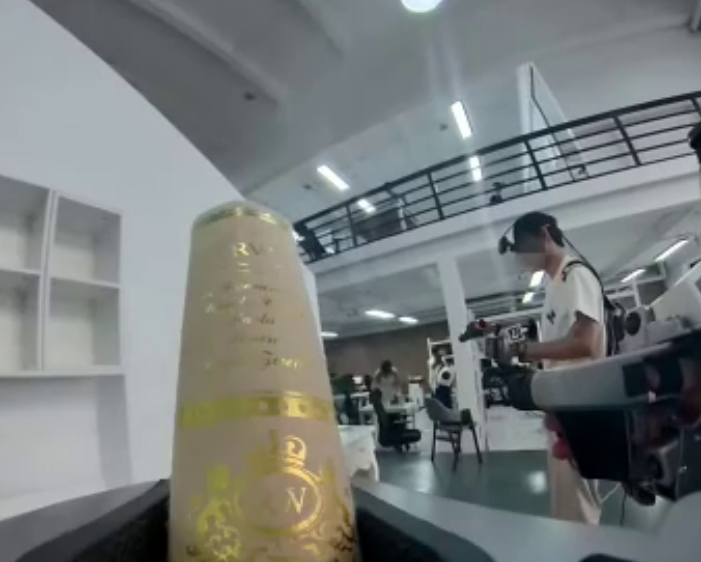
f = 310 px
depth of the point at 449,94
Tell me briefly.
Close to 509.4 cm.
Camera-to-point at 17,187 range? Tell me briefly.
About 64.8 cm.
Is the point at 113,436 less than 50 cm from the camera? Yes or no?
no
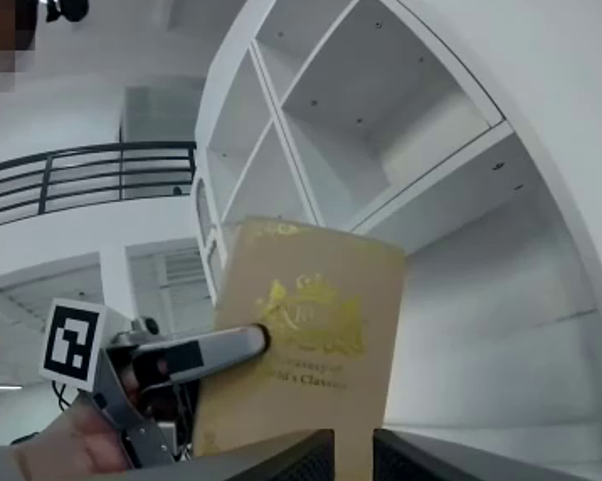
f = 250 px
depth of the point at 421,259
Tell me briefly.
Close to 53.9 cm.
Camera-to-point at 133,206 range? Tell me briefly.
About 218.1 cm.
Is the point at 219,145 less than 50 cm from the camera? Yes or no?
no
